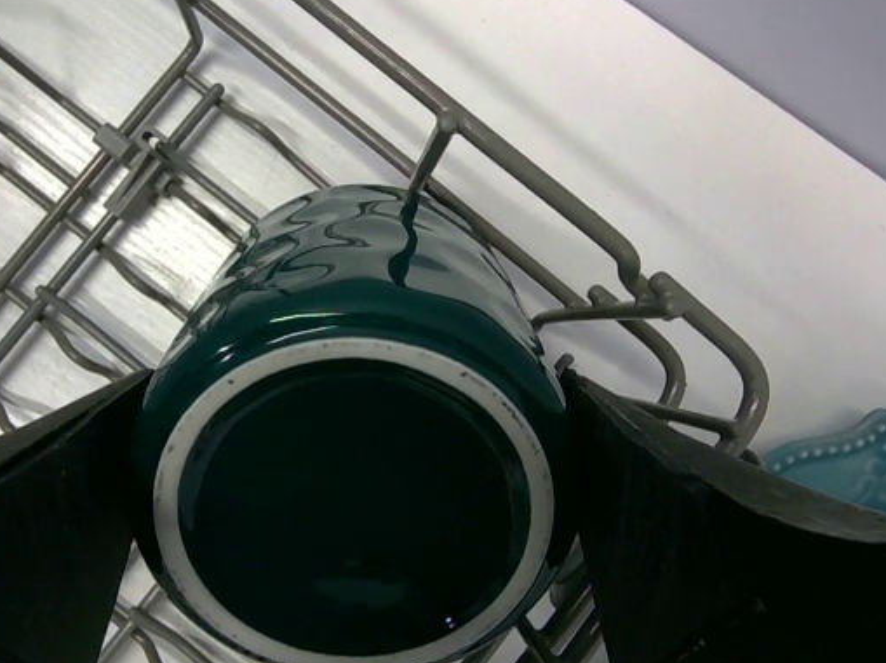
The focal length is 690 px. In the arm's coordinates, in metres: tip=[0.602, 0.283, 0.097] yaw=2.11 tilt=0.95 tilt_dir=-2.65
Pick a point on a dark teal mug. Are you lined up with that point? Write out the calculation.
Dark teal mug: pixel (350, 456)
Spot straight below the gripper: (356, 389)
Gap right in the image ≈ -0.002 m
Gap up in the image ≈ -0.008 m
Image right, in the arm's axes = (cos(yaw), sin(yaw)) = (cos(2.11), sin(2.11)) = (-0.513, 0.858)
Image up, in the arm's axes = (-sin(yaw), cos(yaw)) = (-0.858, -0.513)
Move = gap right × image right + gap up × image up = -0.002 × (-0.513, 0.858) + (-0.008) × (-0.858, -0.513) = (0.008, 0.002) m
Target = tip + move = (0.602, 0.283) + (0.008, 0.002) = (0.610, 0.285) m
Length of the move = √(0.008² + 0.002²) = 0.008 m
Lined up (within 0.02 m)? 0.008 < 0.02, so yes
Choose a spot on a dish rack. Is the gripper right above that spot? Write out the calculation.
Dish rack: pixel (145, 173)
Spot straight below the gripper: (356, 389)
Gap right in the image ≈ -0.066 m
Gap up in the image ≈ 0.064 m
Image right, in the arm's axes = (cos(yaw), sin(yaw)) = (cos(2.11), sin(2.11)) = (-0.513, 0.858)
Image up, in the arm's axes = (-sin(yaw), cos(yaw)) = (-0.858, -0.513)
Move = gap right × image right + gap up × image up = -0.066 × (-0.513, 0.858) + 0.064 × (-0.858, -0.513) = (-0.021, -0.089) m
Target = tip + move = (0.602, 0.283) + (-0.021, -0.089) = (0.581, 0.194) m
Length of the move = √((-0.021)² + (-0.089)²) = 0.091 m
Lined up (within 0.02 m)? 0.091 ≥ 0.02, so no
